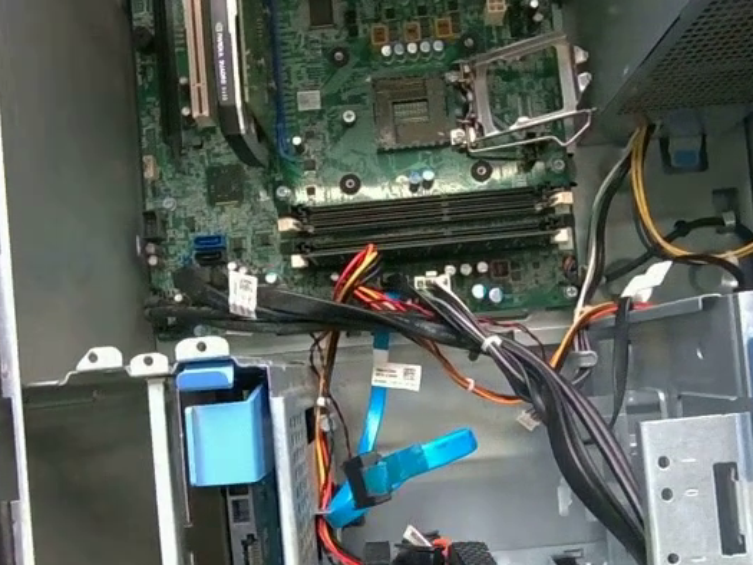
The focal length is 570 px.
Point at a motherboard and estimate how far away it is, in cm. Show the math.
Position in the image: (313, 129)
Edge pixels: (144, 157), (568, 157)
Span in pixels = 568 - 144 = 424 px
True span ≈ 24.1 cm
Depth = focal length × true span / span in pixels = 570 × 24.1 / 424 = 32.4 cm
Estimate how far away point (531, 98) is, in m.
0.320
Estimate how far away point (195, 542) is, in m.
0.187
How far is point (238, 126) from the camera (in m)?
0.259
